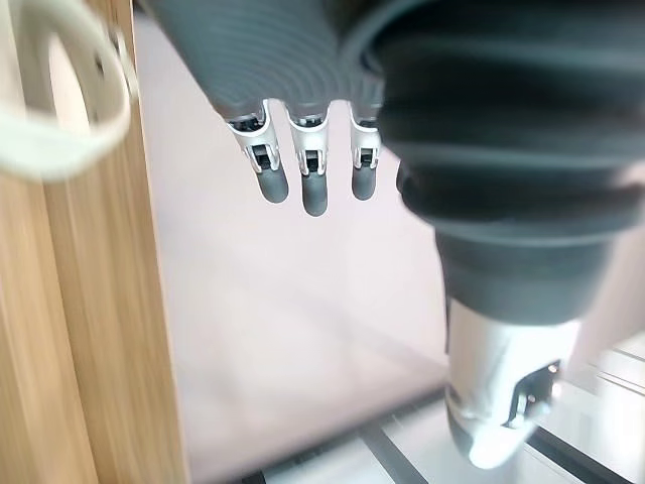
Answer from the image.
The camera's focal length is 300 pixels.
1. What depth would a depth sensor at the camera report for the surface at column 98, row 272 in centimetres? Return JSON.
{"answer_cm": 23.7}
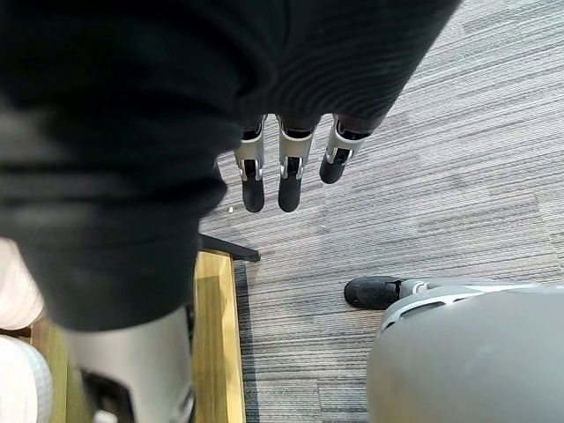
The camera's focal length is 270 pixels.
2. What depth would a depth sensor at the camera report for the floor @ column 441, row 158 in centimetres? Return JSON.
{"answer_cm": 52.9}
